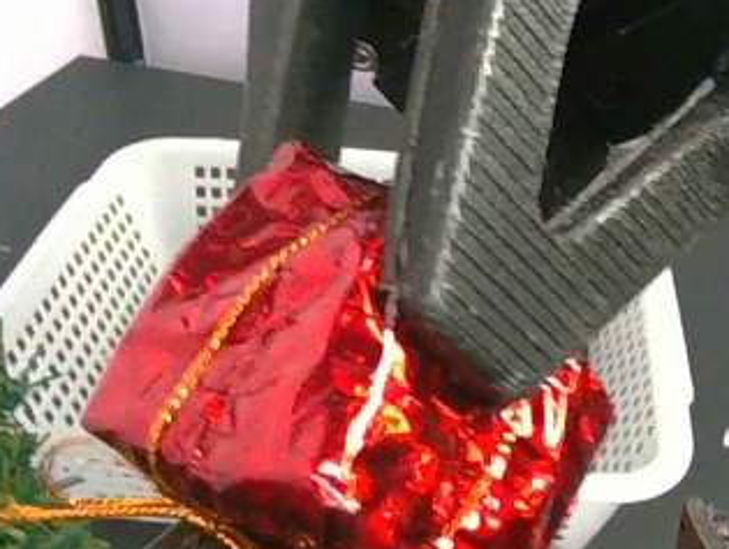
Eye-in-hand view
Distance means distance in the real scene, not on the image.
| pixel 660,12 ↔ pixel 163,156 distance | 51.3 cm |
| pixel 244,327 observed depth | 8.0 cm |
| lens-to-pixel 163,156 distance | 60.8 cm |
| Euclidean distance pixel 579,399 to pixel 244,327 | 3.4 cm |
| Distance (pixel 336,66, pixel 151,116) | 77.5 cm |
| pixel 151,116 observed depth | 86.0 cm |
